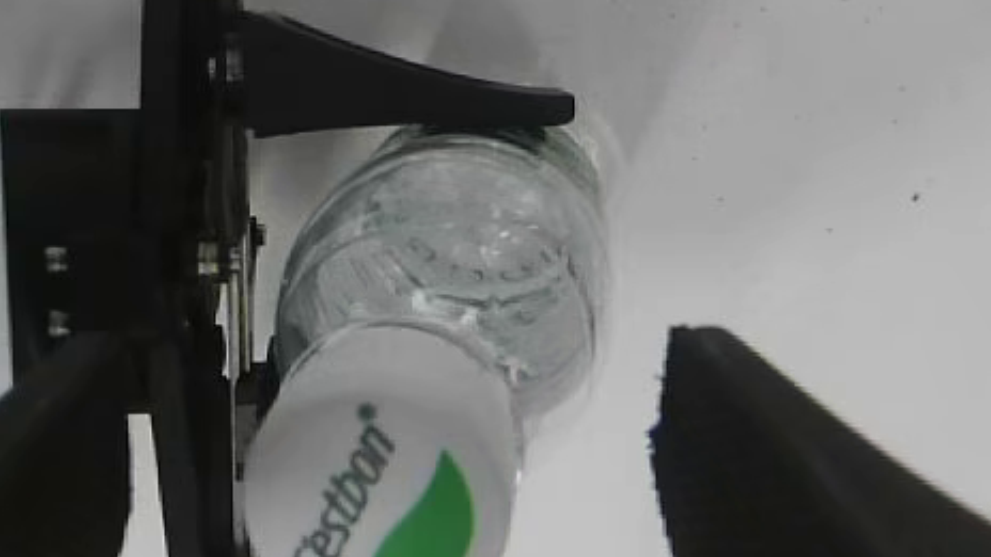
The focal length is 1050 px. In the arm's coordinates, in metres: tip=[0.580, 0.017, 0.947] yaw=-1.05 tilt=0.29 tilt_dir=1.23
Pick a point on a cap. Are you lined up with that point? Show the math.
Cap: pixel (385, 508)
Where the gripper would land: (396, 409)
Offset right in the image ≈ -0.001 m
Offset up in the image ≈ -0.009 m
Image right, in the arm's axes = (cos(yaw), sin(yaw)) = (cos(-1.05), sin(-1.05)) = (0.498, -0.867)
Image up, in the arm's axes = (-sin(yaw), cos(yaw)) = (0.867, 0.498)
Move = offset right × image right + offset up × image up = -0.001 × (0.498, -0.867) + (-0.009) × (0.867, 0.498) = (-0.008, -0.004) m
Goal = tip + move = (0.580, 0.017) + (-0.008, -0.004) = (0.572, 0.013) m
Length of the move = √((-0.008)² + (-0.004)²) = 0.009 m
Lined up (within 0.02 m)? 0.009 < 0.02, so yes
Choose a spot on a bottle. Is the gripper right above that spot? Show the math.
Bottle: pixel (455, 248)
Where the gripper would land: (396, 409)
Offset right in the image ≈ 0.000 m
Offset up in the image ≈ 0.004 m
Image right, in the arm's axes = (cos(yaw), sin(yaw)) = (cos(-1.05), sin(-1.05)) = (0.498, -0.867)
Image up, in the arm's axes = (-sin(yaw), cos(yaw)) = (0.867, 0.498)
Move = offset right × image right + offset up × image up = 0.000 × (0.498, -0.867) + 0.004 × (0.867, 0.498) = (0.003, 0.002) m
Goal = tip + move = (0.580, 0.017) + (0.003, 0.002) = (0.583, 0.019) m
Length of the move = √(0.003² + 0.002²) = 0.004 m
Lined up (within 0.02 m)? 0.004 < 0.02, so yes
